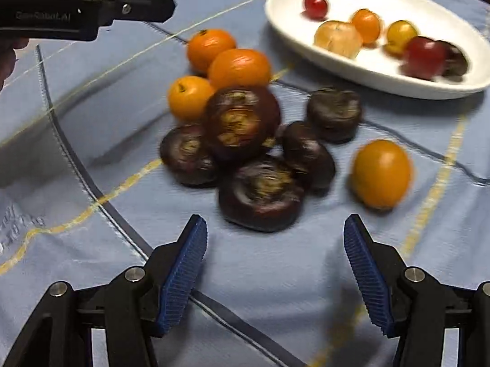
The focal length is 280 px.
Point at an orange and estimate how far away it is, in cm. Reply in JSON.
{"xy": [382, 170], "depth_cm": 13.6}
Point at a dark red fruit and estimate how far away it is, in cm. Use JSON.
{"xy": [424, 57], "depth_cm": 19.9}
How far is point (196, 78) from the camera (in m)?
0.176
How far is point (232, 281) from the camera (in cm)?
12.5
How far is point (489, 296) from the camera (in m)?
0.057
